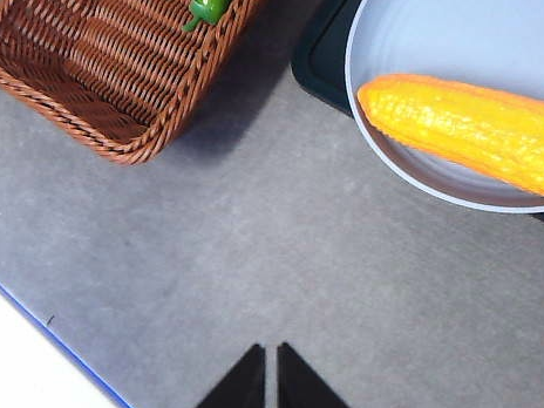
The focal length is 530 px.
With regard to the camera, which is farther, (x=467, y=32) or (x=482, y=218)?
(x=467, y=32)

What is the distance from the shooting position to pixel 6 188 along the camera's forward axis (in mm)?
451

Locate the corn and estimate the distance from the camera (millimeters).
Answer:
(481,133), 286 millimeters

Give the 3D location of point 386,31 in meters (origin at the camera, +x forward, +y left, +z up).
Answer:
(0.352, -0.074, 0.112)

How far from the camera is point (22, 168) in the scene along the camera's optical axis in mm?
450

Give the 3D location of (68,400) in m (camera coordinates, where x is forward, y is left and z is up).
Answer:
(0.383, 0.150, -0.145)

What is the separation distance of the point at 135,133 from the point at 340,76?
0.15 meters

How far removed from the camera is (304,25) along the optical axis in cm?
39.4

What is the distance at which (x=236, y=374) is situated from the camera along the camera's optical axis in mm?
100

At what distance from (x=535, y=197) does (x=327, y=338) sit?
0.15 m

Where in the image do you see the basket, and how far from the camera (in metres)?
(120, 69), 0.428 metres

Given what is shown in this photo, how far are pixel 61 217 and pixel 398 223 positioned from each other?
10.42 inches

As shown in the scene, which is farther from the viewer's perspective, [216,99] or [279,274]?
[216,99]

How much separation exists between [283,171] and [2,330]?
257 millimetres

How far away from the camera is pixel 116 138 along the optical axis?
354 millimetres

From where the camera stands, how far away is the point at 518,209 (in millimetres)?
286

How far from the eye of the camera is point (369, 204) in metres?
0.35

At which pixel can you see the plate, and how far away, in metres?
[494, 12], 0.345 metres

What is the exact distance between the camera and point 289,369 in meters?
0.10
